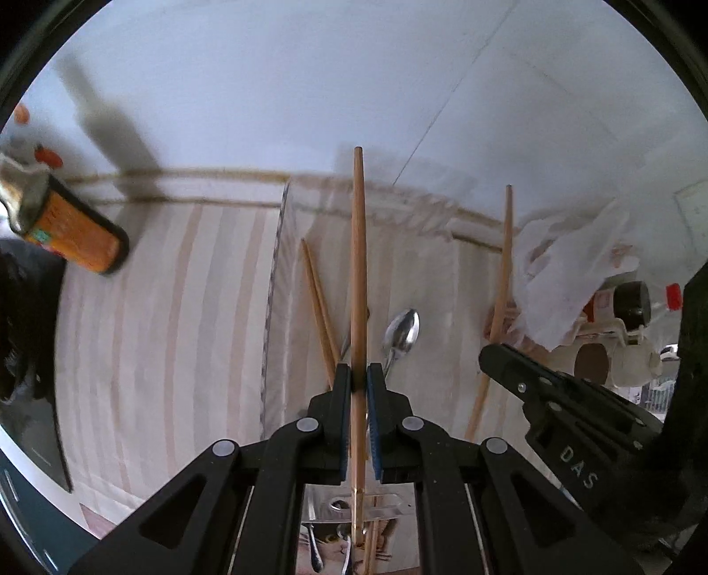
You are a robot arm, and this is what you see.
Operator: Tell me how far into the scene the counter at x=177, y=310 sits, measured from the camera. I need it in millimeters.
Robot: 224 mm.
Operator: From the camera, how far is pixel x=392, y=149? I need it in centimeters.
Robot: 17.5 cm.
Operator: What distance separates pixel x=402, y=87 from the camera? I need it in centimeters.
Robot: 11.7 cm.
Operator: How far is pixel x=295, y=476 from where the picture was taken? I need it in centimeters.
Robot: 5.5 cm.
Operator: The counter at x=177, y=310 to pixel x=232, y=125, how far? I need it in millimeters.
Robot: 177 mm.
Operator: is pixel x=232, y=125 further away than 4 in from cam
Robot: Yes.
